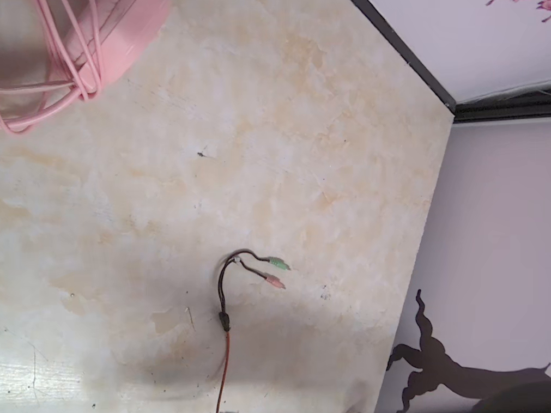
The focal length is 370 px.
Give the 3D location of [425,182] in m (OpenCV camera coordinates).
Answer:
(0.291, -0.041, 0.821)

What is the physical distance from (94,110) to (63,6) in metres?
0.099

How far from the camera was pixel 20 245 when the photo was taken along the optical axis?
301mm

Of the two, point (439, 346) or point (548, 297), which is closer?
point (548, 297)

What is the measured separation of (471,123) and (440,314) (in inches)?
15.57

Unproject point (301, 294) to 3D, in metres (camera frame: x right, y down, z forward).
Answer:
(0.036, 0.130, 0.589)

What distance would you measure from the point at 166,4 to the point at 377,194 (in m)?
0.505

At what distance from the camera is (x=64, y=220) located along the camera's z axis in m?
0.327

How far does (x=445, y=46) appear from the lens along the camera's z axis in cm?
74.8

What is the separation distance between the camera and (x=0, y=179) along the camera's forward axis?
0.286 m

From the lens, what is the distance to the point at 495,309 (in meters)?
0.783

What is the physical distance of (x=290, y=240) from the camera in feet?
1.833

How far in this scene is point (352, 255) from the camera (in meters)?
0.673

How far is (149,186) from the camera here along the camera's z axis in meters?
0.390

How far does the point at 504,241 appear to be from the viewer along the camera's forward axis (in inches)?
31.80

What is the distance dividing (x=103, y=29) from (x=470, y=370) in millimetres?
828

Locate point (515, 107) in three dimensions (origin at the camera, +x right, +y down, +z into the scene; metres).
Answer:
(0.461, -0.179, 0.856)

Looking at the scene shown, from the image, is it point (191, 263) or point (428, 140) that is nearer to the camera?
point (191, 263)

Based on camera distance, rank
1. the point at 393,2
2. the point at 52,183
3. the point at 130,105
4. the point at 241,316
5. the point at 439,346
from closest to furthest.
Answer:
the point at 52,183 < the point at 130,105 < the point at 241,316 < the point at 393,2 < the point at 439,346

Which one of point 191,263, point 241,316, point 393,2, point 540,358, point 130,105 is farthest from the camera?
point 540,358

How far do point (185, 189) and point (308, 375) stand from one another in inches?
15.15

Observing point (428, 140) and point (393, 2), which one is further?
point (428, 140)

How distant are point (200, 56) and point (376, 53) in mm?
343
